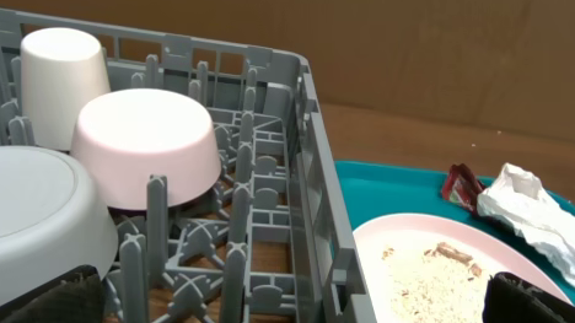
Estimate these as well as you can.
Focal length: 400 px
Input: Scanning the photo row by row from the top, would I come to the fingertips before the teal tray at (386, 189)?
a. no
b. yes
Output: a
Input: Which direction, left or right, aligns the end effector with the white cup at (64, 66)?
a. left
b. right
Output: a
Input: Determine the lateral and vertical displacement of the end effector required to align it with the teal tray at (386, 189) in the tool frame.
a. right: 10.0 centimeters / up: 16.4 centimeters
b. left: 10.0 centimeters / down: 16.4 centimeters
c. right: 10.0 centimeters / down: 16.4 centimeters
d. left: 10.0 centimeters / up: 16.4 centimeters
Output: c
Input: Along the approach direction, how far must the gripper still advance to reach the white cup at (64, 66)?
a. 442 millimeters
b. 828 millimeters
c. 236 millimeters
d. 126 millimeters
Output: c
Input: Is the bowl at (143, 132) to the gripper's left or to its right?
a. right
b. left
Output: b
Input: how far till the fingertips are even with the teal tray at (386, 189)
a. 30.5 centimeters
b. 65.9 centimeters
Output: a
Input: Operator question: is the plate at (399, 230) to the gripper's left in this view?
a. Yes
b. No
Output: b
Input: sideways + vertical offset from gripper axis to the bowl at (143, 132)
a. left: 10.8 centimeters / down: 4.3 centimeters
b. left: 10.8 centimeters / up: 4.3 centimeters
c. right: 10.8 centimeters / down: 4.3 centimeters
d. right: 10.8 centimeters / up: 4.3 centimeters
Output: a
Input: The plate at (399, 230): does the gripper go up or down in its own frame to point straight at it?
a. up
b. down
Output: b
